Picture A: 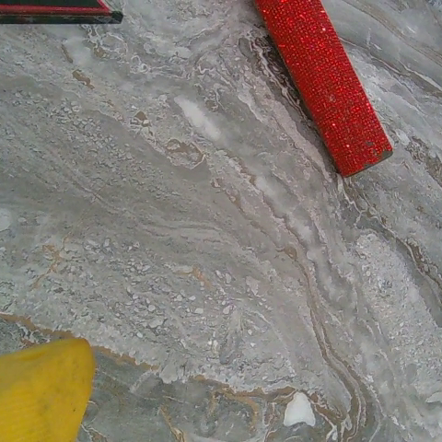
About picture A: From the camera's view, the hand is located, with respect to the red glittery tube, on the left.
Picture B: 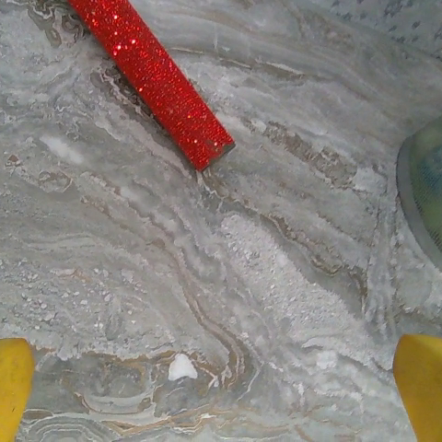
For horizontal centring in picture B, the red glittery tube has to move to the right.
